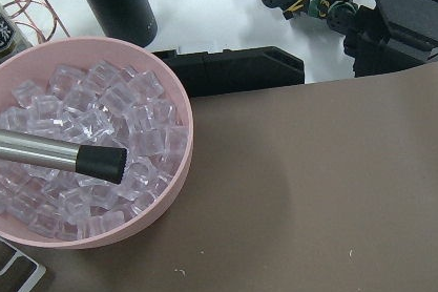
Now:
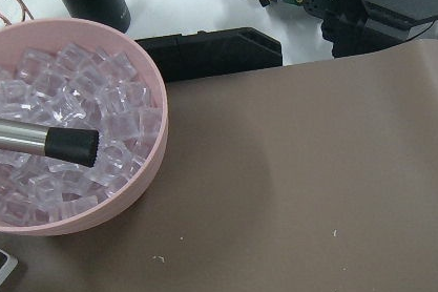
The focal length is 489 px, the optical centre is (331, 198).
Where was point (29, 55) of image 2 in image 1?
[62, 71]
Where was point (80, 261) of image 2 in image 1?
[104, 271]
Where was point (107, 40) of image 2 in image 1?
[137, 59]
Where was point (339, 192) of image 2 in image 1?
[356, 212]
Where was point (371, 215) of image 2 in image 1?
[387, 236]
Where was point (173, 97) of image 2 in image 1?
[197, 112]
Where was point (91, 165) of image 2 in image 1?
[119, 182]
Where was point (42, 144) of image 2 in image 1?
[73, 161]
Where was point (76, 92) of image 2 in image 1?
[105, 108]
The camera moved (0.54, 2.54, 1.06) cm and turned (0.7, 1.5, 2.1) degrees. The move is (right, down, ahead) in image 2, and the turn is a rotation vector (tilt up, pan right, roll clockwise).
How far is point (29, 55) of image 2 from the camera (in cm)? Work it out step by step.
Same point in image 1: (62, 71)
Lens distortion: small
Corrected for the turn = (62, 71) rotated by (-0.7, -1.5, -2.1) degrees = (41, 86)
Parallax in y = 86 - 55 = 31 px
Pixels from centre = 86 - 198 = -112 px
Depth = (focal length * move down - pixels from centre * move ahead) / parallax = (489 * 2.54 - (-112) * 1.06) / 31 = (1242.06 - (-118.72)) / 31 = 1360.78 / 31 = 43.9 cm
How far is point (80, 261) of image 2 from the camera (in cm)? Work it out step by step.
Same point in image 1: (104, 271)
Lens distortion: small
Corrected for the turn = (104, 271) rotated by (-0.7, -1.5, -2.1) degrees = (91, 287)
Parallax in y = 287 - 261 = 26 px
Pixels from centre = 287 - 198 = 89 px
Depth = (focal length * move down - pixels from centre * move ahead) / parallax = (489 * 2.54 - 89 * 1.06) / 26 = (1242.06 - 94.34) / 26 = 1147.72 / 26 = 44.1 cm
